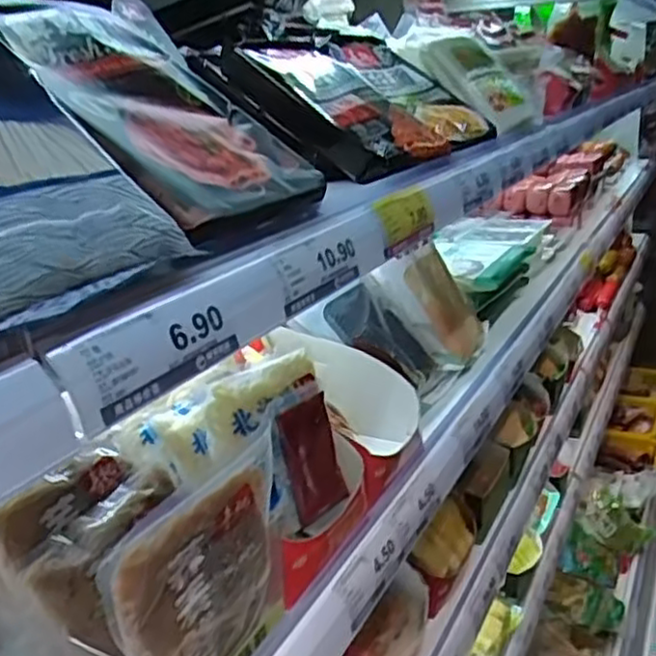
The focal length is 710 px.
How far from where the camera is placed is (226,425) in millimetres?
473

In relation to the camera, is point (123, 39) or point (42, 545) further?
point (123, 39)

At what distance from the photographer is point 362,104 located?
601 mm

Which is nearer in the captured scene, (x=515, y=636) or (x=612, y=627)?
(x=515, y=636)

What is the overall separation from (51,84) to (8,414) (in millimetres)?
203

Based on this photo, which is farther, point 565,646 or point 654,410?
point 654,410

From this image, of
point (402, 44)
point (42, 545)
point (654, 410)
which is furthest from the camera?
point (654, 410)

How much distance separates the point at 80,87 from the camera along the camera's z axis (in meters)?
0.38

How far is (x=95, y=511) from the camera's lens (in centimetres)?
40.2

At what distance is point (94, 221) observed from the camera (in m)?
0.28

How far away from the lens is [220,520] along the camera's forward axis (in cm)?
36.5

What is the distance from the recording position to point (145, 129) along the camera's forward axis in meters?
0.38

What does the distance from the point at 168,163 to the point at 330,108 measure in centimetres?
25.3

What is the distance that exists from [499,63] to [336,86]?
14.58 inches

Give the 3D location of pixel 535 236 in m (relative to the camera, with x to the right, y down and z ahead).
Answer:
(0.322, -0.141, 1.104)

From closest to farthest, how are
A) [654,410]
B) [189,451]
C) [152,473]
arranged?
[152,473] < [189,451] < [654,410]

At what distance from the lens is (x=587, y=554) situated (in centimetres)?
158.3

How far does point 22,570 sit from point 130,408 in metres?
0.14

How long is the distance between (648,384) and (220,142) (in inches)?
89.04

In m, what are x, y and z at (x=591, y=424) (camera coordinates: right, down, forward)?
(0.609, 0.224, 1.641)

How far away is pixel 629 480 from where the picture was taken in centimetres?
180.0

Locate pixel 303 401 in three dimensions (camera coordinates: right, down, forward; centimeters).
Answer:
(-1.8, 5.3, 51.2)

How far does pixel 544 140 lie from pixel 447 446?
49.2cm
